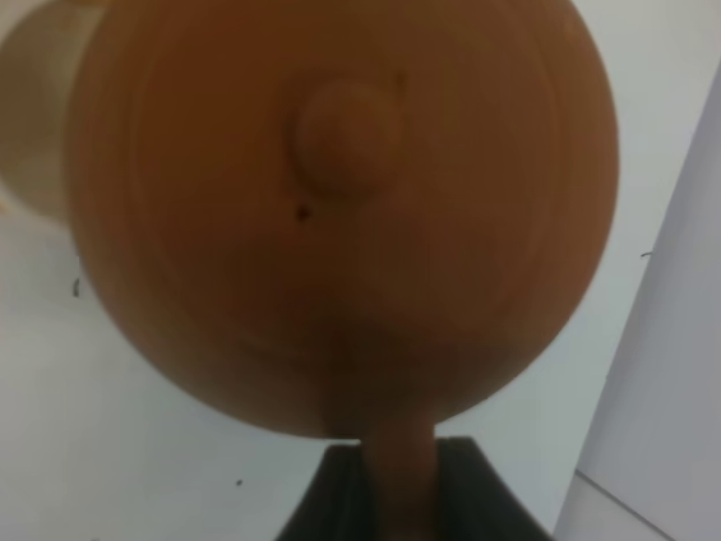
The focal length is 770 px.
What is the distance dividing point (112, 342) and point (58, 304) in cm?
2.3

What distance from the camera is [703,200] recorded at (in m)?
0.462

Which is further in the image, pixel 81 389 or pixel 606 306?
pixel 606 306

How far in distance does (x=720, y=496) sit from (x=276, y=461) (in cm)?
31.9

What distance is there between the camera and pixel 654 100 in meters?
0.399

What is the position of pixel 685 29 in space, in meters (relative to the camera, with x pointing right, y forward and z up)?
(0.164, 0.393, 0.121)

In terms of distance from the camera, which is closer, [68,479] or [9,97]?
[9,97]

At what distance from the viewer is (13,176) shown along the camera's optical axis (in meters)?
0.164

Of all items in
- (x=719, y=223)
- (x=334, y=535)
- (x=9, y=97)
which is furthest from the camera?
(x=719, y=223)

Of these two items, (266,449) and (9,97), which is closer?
(9,97)

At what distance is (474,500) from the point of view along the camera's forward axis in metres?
0.094

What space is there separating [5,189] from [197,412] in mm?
128

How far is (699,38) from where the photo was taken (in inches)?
15.98

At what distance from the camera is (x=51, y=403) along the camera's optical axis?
23.0 cm

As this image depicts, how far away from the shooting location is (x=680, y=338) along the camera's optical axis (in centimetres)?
48.6

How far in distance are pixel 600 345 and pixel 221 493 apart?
0.278 metres

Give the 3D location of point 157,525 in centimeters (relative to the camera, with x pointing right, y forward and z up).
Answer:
(-7.3, 27.9, -9.2)

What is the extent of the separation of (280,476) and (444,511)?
22.7cm

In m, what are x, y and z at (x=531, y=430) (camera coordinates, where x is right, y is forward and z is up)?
(0.103, 0.462, -0.096)

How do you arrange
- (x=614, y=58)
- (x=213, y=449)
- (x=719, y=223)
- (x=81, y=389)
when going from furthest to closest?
(x=719, y=223) → (x=614, y=58) → (x=213, y=449) → (x=81, y=389)

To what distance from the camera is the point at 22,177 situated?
0.167m

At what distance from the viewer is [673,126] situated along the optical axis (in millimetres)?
426

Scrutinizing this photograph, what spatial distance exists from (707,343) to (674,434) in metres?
0.067
